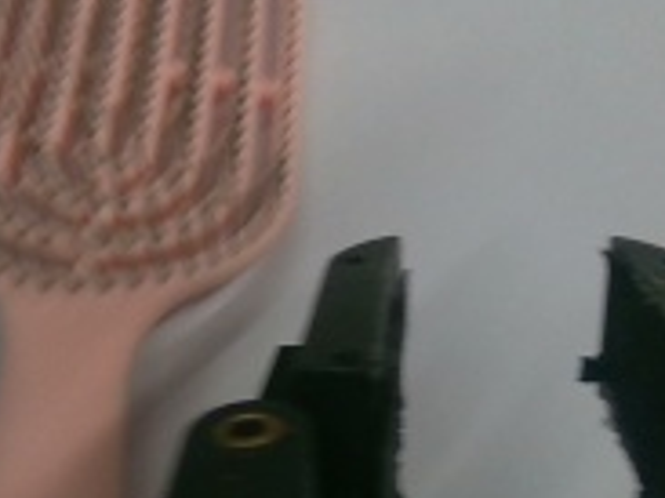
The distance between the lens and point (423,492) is 15cm.
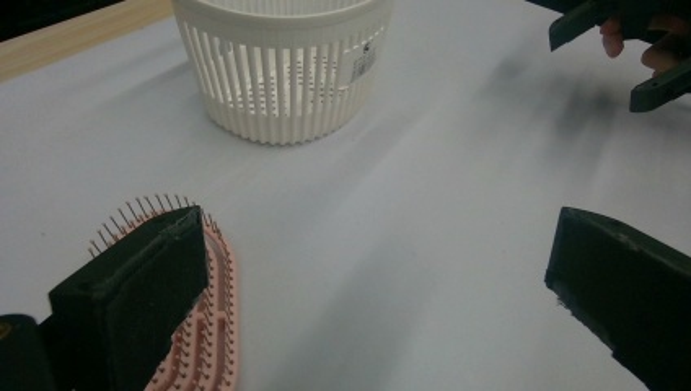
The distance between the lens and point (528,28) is 45cm.
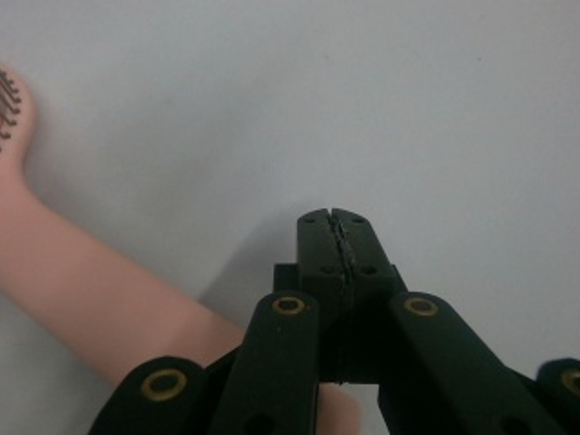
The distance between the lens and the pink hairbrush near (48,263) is 10cm.
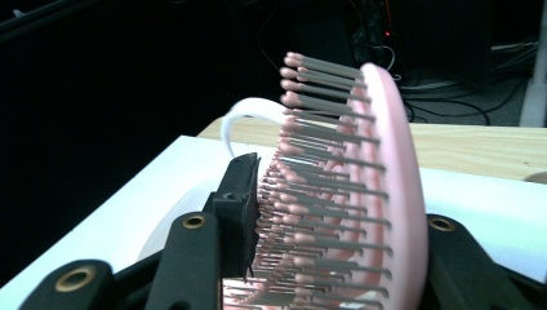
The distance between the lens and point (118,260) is 34cm.
